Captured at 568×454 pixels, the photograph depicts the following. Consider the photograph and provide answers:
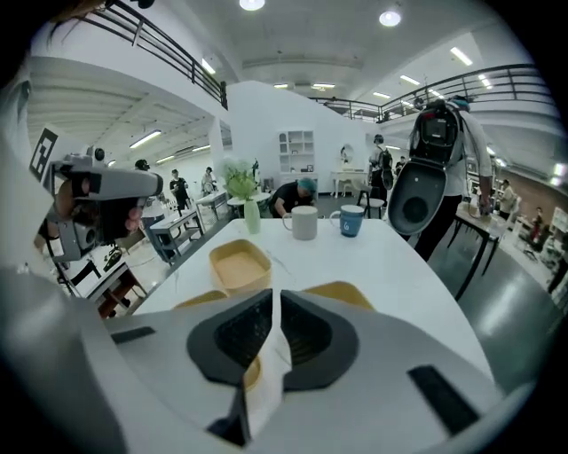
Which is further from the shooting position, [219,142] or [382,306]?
[219,142]

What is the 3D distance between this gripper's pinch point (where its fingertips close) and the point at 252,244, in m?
0.250

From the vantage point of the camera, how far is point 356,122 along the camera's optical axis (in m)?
3.082

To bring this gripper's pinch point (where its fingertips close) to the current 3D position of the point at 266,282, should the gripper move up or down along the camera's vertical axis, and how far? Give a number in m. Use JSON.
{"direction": "down", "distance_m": 0.062}

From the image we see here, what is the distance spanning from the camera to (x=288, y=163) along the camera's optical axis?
11.359 feet

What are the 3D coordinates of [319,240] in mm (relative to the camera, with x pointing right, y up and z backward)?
(140, -47, -415)

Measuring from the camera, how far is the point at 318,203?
10.898 ft

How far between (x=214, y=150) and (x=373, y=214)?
3.606 meters

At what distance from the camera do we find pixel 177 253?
5.540ft

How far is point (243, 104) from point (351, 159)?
3.407 metres

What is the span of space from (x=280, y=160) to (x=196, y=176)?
111.46 inches

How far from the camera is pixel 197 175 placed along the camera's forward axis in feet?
12.979

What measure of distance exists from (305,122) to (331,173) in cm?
157.3

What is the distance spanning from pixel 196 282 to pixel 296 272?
0.247 meters

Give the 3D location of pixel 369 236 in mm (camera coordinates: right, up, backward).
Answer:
(319, -35, -401)

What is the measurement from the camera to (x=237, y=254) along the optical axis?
37.6 cm

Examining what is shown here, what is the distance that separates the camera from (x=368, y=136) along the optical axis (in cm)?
324.6

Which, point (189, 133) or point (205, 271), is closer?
point (205, 271)

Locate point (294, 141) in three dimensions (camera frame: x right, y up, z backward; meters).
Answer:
(0.484, 2.274, -3.213)

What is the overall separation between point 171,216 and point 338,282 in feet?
8.066

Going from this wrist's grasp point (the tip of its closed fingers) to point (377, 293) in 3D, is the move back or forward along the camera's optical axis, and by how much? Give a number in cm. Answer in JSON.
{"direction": "forward", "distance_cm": 10.7}

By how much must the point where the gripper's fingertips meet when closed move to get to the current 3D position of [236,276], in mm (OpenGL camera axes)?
(-88, -67, -195)

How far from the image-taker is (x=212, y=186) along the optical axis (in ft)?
10.567

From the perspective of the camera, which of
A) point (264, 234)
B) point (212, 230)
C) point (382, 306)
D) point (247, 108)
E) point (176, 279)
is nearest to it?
point (382, 306)

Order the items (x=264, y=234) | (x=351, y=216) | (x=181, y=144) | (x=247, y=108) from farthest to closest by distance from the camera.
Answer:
(x=181, y=144) > (x=247, y=108) > (x=264, y=234) > (x=351, y=216)

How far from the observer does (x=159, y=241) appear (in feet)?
5.410

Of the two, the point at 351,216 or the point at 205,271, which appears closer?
the point at 205,271
